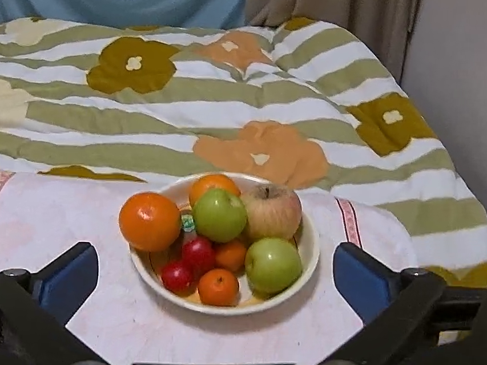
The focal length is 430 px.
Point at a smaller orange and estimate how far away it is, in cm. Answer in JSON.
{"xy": [217, 287], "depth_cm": 38.6}
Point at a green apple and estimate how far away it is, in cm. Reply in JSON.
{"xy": [220, 215], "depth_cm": 40.5}
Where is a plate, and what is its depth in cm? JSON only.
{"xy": [147, 264], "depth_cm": 41.9}
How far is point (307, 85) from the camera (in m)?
1.15
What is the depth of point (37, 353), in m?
0.06
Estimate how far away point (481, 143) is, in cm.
103.3
